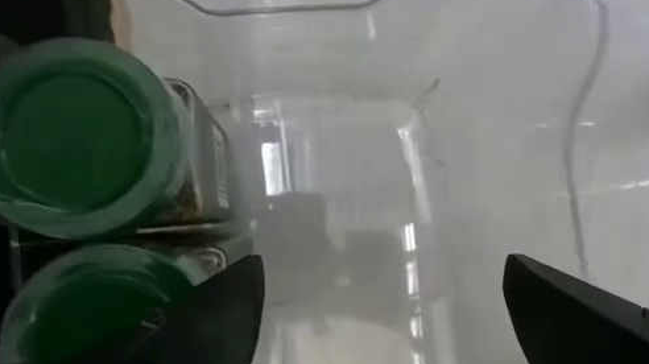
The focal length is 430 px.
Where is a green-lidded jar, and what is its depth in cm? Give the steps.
Pixel: (79, 120)
Edges: (71, 237), (82, 39)
Span in the image = √((82 - 71)² + (237 - 39)²) = 198 px
Actual span ≈ 4.2 cm
Distance from the camera = focal length × actual span / span in the image = 430 × 4.2 / 198 = 9.1 cm
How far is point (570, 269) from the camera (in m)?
0.23
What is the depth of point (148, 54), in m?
0.20
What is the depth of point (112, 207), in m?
0.09
